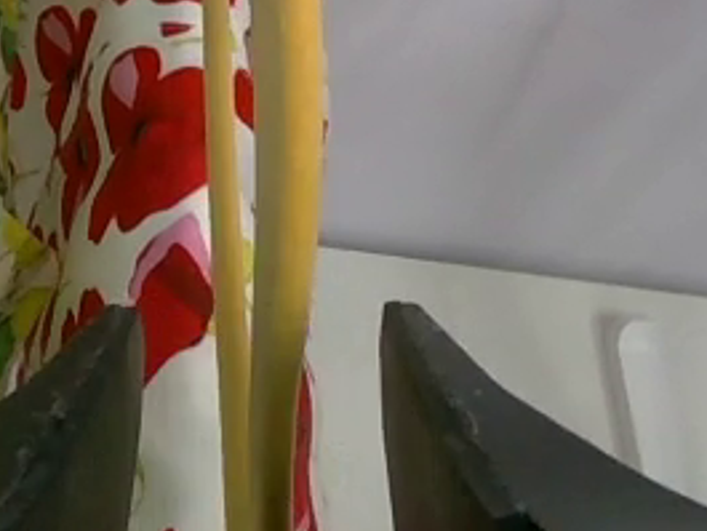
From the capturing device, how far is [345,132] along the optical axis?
588mm

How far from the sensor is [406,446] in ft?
0.387

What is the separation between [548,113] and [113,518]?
1.634 ft

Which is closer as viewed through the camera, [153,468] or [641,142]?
[153,468]

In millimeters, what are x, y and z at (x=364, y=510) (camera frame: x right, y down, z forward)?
(3, 140, 608)

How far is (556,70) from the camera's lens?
0.547 m

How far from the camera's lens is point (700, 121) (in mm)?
591

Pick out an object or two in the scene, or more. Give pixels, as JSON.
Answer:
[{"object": "yellow hanger", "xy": [270, 228]}]

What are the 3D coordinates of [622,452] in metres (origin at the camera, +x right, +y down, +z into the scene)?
(0.167, 0.116, 0.677)

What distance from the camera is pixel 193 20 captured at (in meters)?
0.287

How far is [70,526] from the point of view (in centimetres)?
8.9

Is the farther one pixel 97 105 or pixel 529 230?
pixel 529 230

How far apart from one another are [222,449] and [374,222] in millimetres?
452

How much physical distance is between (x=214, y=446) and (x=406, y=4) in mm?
321

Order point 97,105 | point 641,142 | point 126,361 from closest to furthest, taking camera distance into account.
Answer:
point 126,361 < point 97,105 < point 641,142

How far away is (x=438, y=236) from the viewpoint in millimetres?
690

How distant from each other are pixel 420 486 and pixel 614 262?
64.2cm

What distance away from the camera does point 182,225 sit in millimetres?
259
